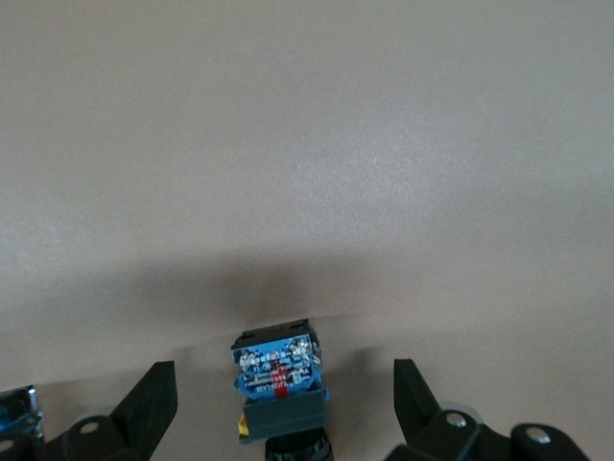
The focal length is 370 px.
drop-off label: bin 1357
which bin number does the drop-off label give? the label says bin 1357.
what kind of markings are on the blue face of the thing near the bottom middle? it has small white markings with a patch of red.
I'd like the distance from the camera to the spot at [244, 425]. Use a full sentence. Along the camera's viewing axis, the spot at [244, 425] is 15.7 cm out.
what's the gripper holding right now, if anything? nothing, it's open
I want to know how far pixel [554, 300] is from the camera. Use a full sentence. The camera sees pixel [554, 300] at a depth of 18.0 cm.
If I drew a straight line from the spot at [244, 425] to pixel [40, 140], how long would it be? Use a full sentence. A straight line from the spot at [244, 425] to pixel [40, 140] would be 16.3 cm long.
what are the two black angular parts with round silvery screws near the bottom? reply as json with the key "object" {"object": "gripper fingers"}
